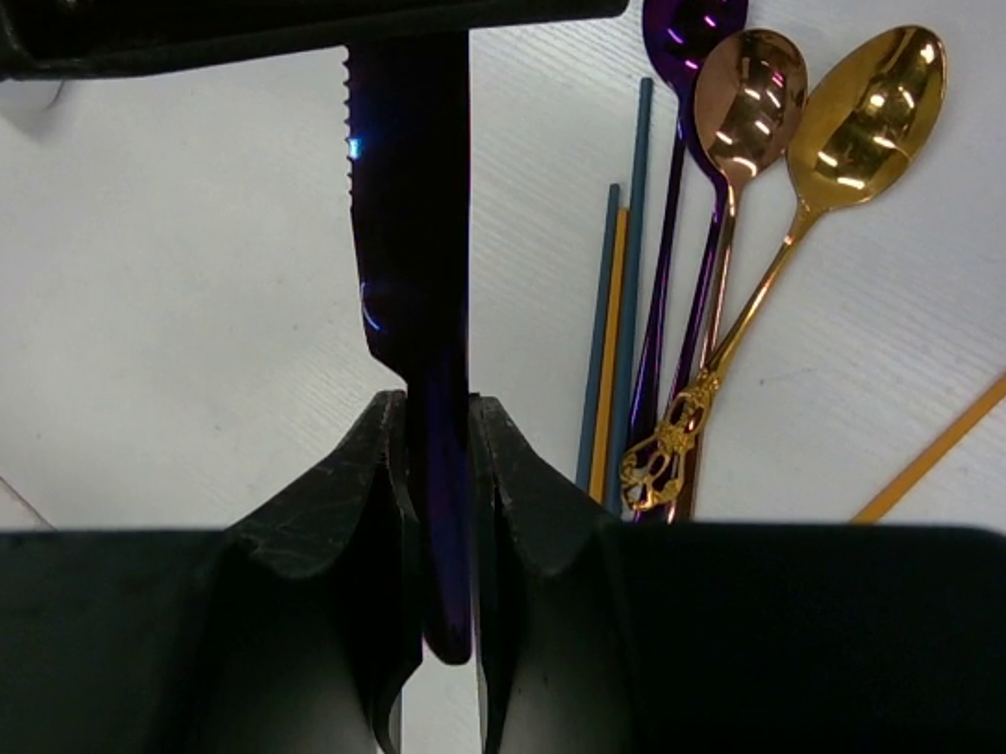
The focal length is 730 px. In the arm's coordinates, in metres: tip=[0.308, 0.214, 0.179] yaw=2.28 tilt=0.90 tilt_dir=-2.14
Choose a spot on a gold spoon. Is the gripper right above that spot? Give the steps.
Gold spoon: pixel (869, 119)
Going straight down, the gripper lands at: (583, 350)
Offset right in the image ≈ 0.104 m
Offset up in the image ≈ 0.084 m
Image right, in the arm's axes = (cos(yaw), sin(yaw)) = (cos(2.28), sin(2.28)) = (-0.651, 0.759)
Image up, in the arm's axes = (-sin(yaw), cos(yaw)) = (-0.759, -0.651)
Move = offset right · image right + offset up · image up = 0.104 · (-0.651, 0.759) + 0.084 · (-0.759, -0.651) = (-0.131, 0.024) m
Goal = tip + move = (0.308, 0.214) + (-0.131, 0.024) = (0.177, 0.238) m
Length of the move = √((-0.131)² + 0.024²) = 0.133 m
Lined up (within 0.02 m)? 0.133 ≥ 0.02, so no
